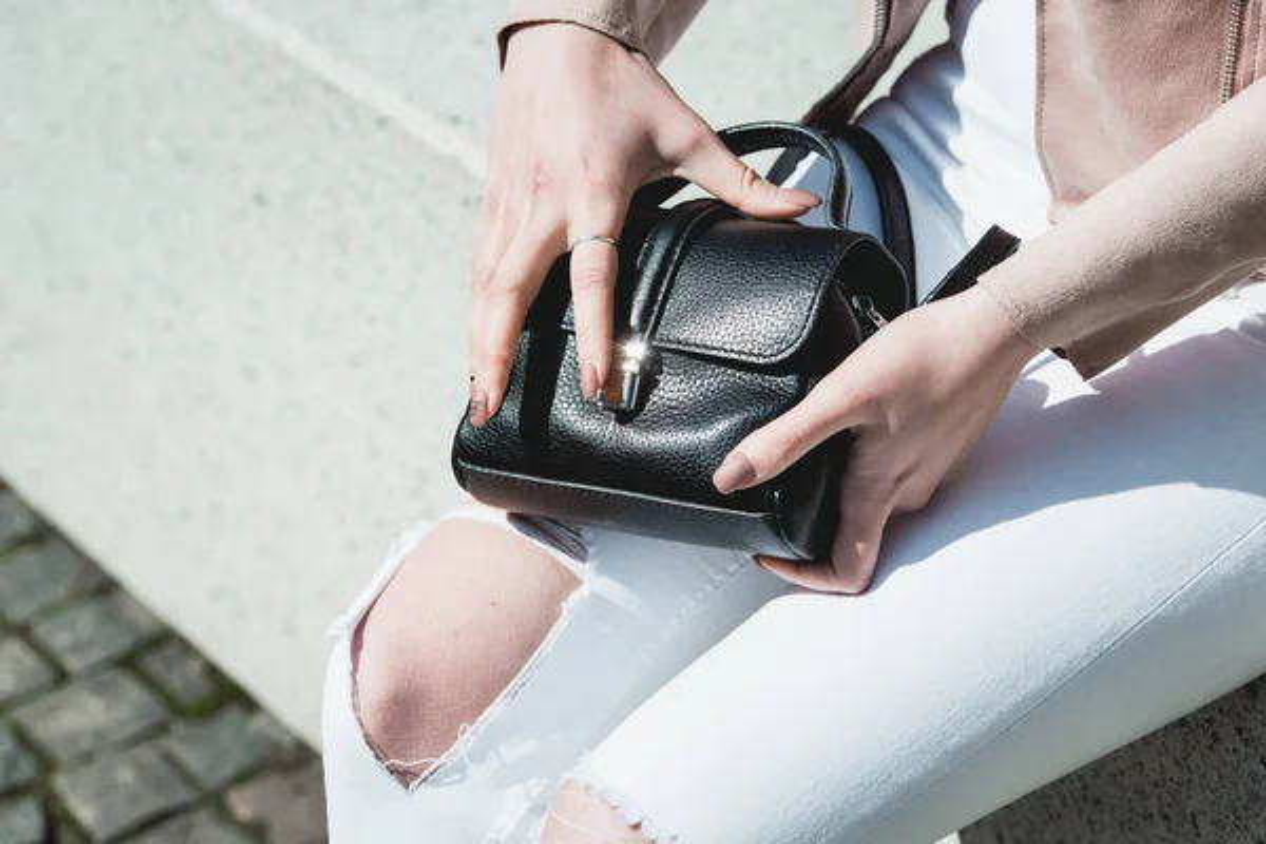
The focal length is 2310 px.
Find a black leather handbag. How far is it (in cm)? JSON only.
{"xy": [701, 363], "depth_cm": 94.5}
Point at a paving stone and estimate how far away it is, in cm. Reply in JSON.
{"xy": [89, 714], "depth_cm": 169.8}
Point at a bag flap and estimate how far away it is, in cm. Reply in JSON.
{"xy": [743, 281], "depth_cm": 95.0}
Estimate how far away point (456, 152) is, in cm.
147.8
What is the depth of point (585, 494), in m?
0.968
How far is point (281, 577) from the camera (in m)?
1.675
